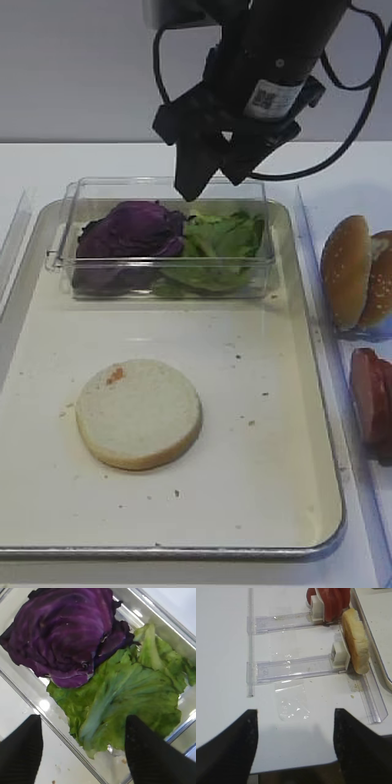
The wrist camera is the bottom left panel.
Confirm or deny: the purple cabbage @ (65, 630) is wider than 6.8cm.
Yes
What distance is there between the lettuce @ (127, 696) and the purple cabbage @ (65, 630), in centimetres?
roughly 8.1cm
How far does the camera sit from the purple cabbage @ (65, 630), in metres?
0.194m, roughly.
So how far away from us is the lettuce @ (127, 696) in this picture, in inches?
The depth is 7.6in.
